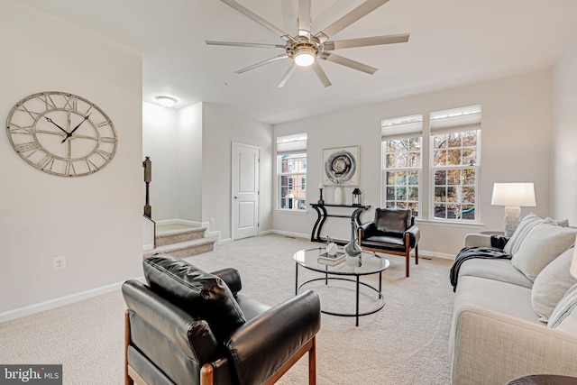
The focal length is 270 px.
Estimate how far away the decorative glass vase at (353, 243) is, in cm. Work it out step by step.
Opposite edges: (351, 221), (357, 257)
Actual size ~ 36.8 cm
Size in pixels = sqrt((357 - 351)**2 + (257 - 221)**2) = 36 px
Distance from the camera = focal length * actual size / size in pixels = 270 * 36.8 / 36 = 276.0 cm
